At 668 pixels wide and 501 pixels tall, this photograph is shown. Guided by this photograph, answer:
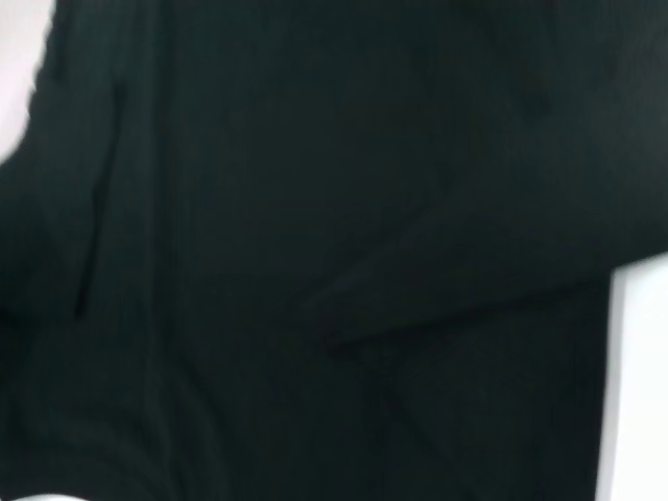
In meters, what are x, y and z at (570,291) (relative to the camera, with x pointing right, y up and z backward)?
(0.090, -0.015, -0.249)

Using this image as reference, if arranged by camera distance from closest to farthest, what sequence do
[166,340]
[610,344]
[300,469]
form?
1. [610,344]
2. [300,469]
3. [166,340]

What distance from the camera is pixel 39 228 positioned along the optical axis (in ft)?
1.526

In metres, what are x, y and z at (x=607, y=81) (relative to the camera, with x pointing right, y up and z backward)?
(0.108, 0.069, -0.258)

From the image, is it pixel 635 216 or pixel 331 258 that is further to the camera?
pixel 331 258

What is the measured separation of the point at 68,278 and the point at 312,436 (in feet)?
0.750

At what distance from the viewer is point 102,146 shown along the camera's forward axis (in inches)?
17.75

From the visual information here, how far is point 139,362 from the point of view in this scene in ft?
1.221

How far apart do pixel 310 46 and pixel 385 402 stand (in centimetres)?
20.5

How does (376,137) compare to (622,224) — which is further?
(376,137)

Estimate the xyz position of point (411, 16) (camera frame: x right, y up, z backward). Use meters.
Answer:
(0.036, 0.121, -0.325)

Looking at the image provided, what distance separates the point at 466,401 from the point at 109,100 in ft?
1.127

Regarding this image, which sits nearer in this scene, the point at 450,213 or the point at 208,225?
the point at 450,213

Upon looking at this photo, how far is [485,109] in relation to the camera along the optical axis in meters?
0.286

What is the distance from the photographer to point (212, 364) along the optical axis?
0.340 meters

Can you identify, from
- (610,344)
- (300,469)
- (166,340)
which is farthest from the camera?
(166,340)

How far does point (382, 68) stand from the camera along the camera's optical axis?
327 mm

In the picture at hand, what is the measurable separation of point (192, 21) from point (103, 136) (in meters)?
0.103

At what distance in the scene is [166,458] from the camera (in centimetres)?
34.1

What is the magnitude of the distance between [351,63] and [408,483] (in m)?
0.213

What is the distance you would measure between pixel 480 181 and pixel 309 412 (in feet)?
0.438

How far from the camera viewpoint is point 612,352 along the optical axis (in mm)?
237

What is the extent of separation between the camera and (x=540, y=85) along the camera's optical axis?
0.274m
